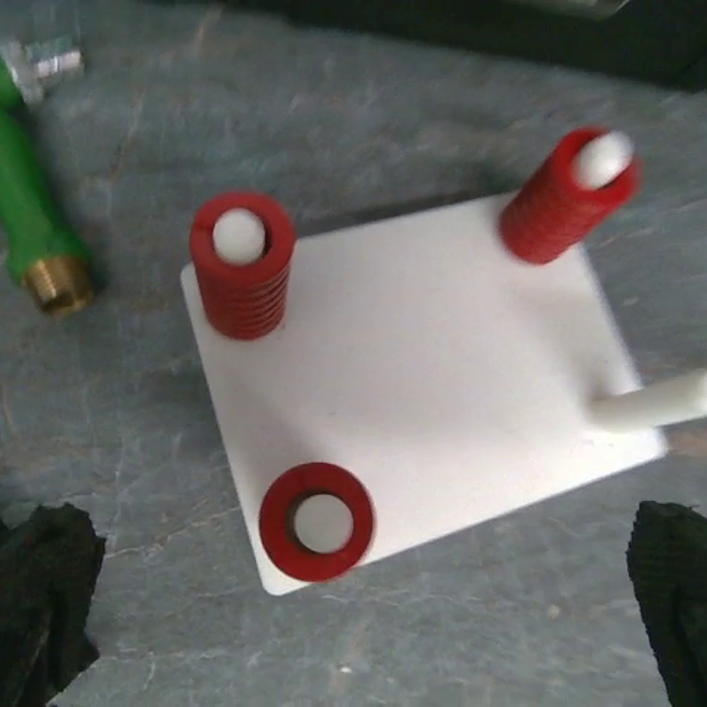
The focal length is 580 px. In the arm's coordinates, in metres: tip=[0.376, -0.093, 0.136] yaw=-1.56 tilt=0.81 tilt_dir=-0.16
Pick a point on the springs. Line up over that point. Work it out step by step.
Springs: at (242, 280)
Spot straight below the gripper: (337, 564)
Error right in the image ≈ -0.028 m
Error up in the image ≈ 0.075 m
Image right, in the arm's axes = (cos(yaw), sin(yaw)) = (cos(-1.56), sin(-1.56)) = (0.011, -1.000)
Image up, in the arm's axes = (-sin(yaw), cos(yaw)) = (1.000, 0.011)
Move = error right × image right + error up × image up = -0.028 × (0.011, -1.000) + 0.075 × (1.000, 0.011) = (0.075, 0.029) m
Goal = tip + move = (0.376, -0.093) + (0.075, 0.029) = (0.451, -0.064) m
Length of the move = √(0.075² + 0.029²) = 0.080 m
Lined up before moving (within 0.02 m)? 0.080 ≥ 0.02, so no
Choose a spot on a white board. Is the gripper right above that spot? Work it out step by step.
White board: at (430, 354)
Spot straight below the gripper: (337, 564)
Error right in the image ≈ 0.040 m
Error up in the image ≈ 0.076 m
Image right, in the arm's axes = (cos(yaw), sin(yaw)) = (cos(-1.56), sin(-1.56)) = (0.011, -1.000)
Image up, in the arm's axes = (-sin(yaw), cos(yaw)) = (1.000, 0.011)
Move = error right × image right + error up × image up = 0.040 × (0.011, -1.000) + 0.076 × (1.000, 0.011) = (0.076, -0.039) m
Goal = tip + move = (0.376, -0.093) + (0.076, -0.039) = (0.452, -0.132) m
Length of the move = √(0.076² + (-0.039)²) = 0.085 m
Lined up (within 0.02 m)? 0.085 ≥ 0.02, so no
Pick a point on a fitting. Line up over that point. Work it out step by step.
Fitting: at (11, 155)
Spot straight below the gripper: (337, 564)
Error right in the image ≈ -0.117 m
Error up in the image ≈ 0.139 m
Image right, in the arm's axes = (cos(yaw), sin(yaw)) = (cos(-1.56), sin(-1.56)) = (0.011, -1.000)
Image up, in the arm's axes = (-sin(yaw), cos(yaw)) = (1.000, 0.011)
Move = error right × image right + error up × image up = -0.117 × (0.011, -1.000) + 0.139 × (1.000, 0.011) = (0.138, 0.119) m
Goal = tip + move = (0.376, -0.093) + (0.138, 0.119) = (0.514, 0.026) m
Length of the move = √(0.138² + 0.119²) = 0.182 m
Lined up before moving (within 0.02 m)? 0.182 ≥ 0.02, so no
